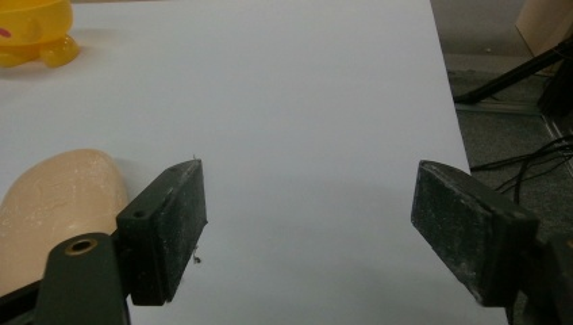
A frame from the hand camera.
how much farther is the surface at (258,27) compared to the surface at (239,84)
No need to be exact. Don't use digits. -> eight centimetres
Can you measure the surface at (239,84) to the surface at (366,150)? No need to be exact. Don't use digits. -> twelve centimetres
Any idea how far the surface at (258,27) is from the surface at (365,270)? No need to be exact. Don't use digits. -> twenty-eight centimetres
